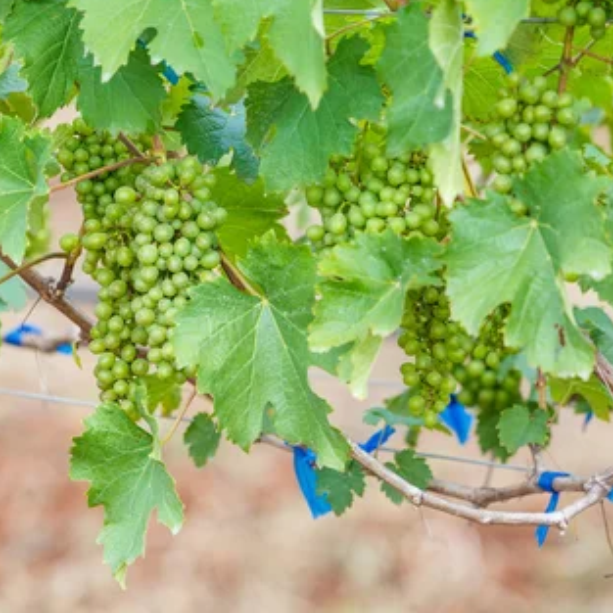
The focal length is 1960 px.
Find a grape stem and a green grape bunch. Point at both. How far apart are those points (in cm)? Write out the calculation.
Grape stem: at (98, 173), depth ≈ 118.4 cm
Green grape bunch: at (138, 255), depth ≈ 112.9 cm
Offset across the image ≈ 5.4 cm
Depth offset = 118.4 - 112.9 = 5.5 cm
Straight-line distance = √(offset across the image² + depth offset²) = √(5.4² + 5.5²) = 7.7 cm
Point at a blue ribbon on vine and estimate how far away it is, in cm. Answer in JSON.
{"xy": [553, 504], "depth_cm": 131.4}
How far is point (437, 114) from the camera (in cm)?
103.7
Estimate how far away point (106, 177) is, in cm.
120.1
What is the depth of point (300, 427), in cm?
111.4
